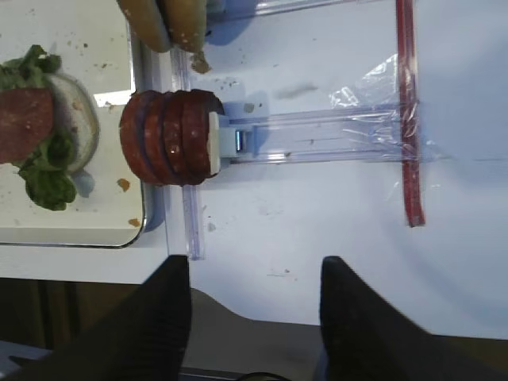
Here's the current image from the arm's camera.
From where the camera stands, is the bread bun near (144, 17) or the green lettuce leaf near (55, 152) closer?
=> the bread bun
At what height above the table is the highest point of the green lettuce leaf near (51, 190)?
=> 4.8 centimeters
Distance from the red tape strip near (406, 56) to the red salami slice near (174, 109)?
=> 15.6 centimeters
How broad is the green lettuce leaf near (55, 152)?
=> 2.6 centimeters
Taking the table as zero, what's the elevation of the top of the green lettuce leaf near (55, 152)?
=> 4.7 centimeters
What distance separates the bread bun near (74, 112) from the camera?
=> 31.8 centimeters
